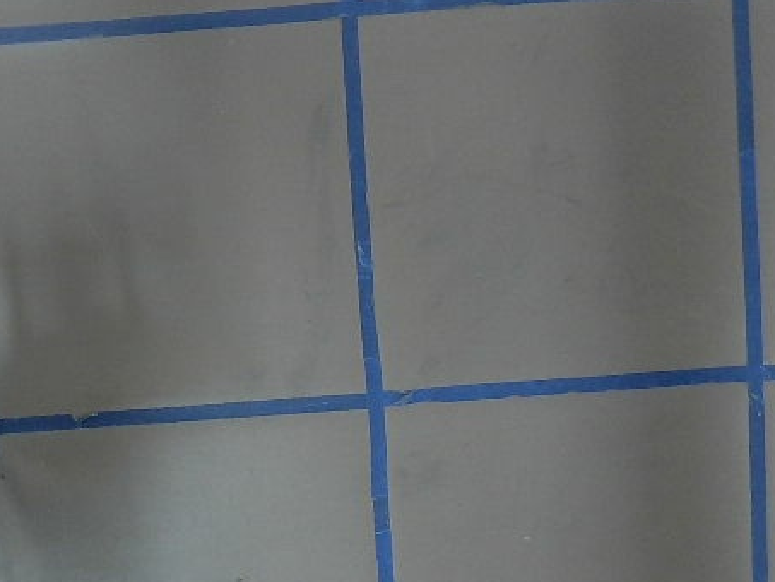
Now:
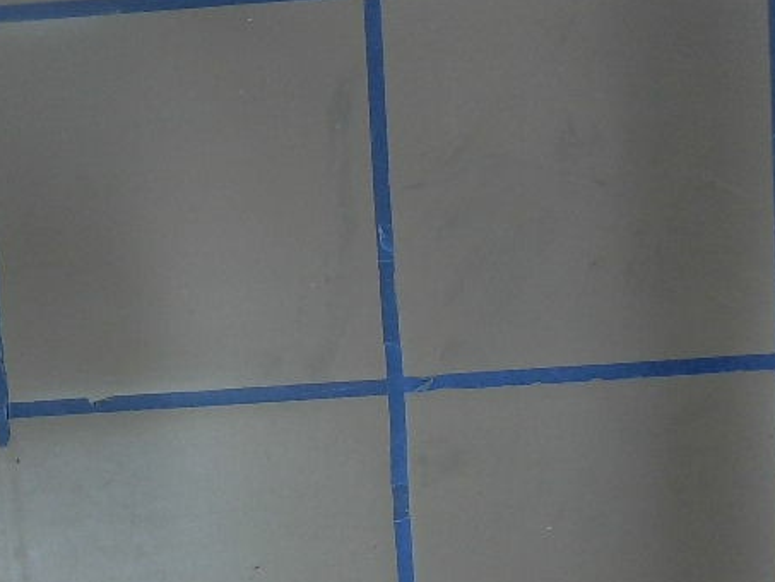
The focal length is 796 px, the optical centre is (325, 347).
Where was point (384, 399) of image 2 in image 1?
[364, 413]
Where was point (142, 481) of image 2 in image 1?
[126, 496]
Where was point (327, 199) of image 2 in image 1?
[307, 217]
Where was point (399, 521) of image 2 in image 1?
[380, 533]
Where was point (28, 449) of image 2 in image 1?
[12, 465]
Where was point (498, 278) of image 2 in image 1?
[475, 293]
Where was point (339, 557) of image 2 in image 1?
[321, 569]
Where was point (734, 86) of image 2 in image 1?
[702, 106]
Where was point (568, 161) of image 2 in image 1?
[542, 180]
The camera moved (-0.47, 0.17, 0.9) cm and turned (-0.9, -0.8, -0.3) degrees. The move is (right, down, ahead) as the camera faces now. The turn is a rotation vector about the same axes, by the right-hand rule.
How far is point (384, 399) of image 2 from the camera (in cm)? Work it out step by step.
Match in image 1: (364, 413)
Lens distortion: small
Corrected for the turn = (364, 413) rotated by (0.9, 0.8, 0.3) degrees = (375, 401)
Disparity in x = 375 - 384 = -9 px, too small to triangulate
Estimated depth ≈ 49.1 cm
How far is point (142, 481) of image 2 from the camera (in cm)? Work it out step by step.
Match in image 1: (126, 496)
Lens distortion: small
Corrected for the turn = (126, 496) rotated by (0.9, 0.8, 0.3) degrees = (138, 482)
Disparity in x = 138 - 142 = -4 px, too small to triangulate
Estimated depth ≈ 49.8 cm
